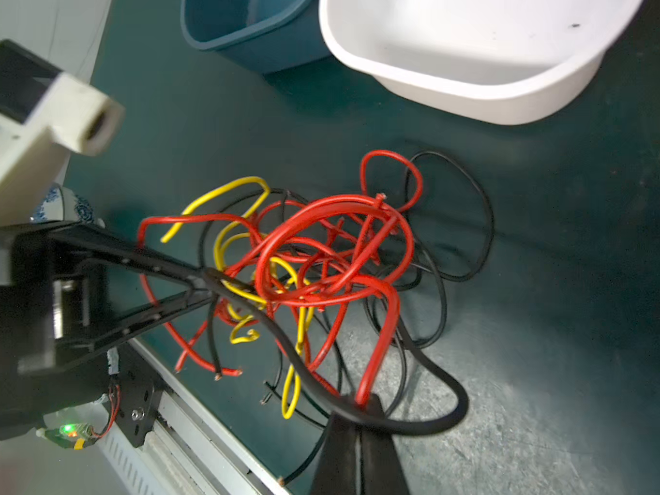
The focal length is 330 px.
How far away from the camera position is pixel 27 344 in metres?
0.16

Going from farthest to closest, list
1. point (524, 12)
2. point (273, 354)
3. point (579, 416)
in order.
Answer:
1. point (273, 354)
2. point (524, 12)
3. point (579, 416)

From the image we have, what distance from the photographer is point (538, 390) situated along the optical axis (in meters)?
0.17

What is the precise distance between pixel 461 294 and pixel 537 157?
0.09 meters

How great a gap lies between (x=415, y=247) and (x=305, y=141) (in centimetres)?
13.4

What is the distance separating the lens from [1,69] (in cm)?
16.0

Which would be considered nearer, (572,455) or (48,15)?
(572,455)

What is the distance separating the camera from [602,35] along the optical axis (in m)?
0.11

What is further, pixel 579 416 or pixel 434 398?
pixel 434 398

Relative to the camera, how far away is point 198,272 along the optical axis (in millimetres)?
204

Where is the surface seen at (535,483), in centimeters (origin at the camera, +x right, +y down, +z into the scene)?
(11.0, 11.7, 17.2)

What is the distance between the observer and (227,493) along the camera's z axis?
308mm

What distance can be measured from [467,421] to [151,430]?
329mm

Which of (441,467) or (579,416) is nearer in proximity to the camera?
(579,416)

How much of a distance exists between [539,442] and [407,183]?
0.527 ft

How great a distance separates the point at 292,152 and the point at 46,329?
19.5 centimetres

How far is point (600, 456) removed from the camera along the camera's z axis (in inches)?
6.16

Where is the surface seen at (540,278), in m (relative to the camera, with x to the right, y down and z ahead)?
(0.119, 0.016, 0.175)

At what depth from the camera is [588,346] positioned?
6.34 inches

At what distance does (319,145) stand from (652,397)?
0.831 feet

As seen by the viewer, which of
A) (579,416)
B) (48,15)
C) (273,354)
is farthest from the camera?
(48,15)

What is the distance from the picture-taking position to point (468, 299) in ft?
0.65

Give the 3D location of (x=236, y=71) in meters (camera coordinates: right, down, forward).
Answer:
(-0.097, -0.175, 0.344)
